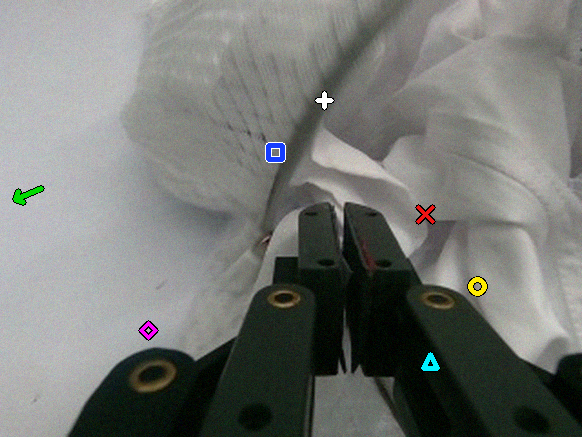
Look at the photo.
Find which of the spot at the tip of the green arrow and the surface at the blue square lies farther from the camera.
The spot at the tip of the green arrow
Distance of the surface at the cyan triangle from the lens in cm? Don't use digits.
Six centimetres
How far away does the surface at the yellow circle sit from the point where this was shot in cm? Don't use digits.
Eleven centimetres
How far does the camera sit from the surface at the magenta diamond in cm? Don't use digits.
Fifteen centimetres
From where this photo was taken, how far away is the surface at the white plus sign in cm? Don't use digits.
Ten centimetres
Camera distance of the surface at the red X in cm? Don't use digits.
Fourteen centimetres
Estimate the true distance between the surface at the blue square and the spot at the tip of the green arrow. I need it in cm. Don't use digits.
Fourteen centimetres
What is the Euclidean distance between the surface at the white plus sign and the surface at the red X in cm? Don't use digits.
Six centimetres
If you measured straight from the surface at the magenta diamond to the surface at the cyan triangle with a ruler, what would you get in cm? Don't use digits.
Twelve centimetres
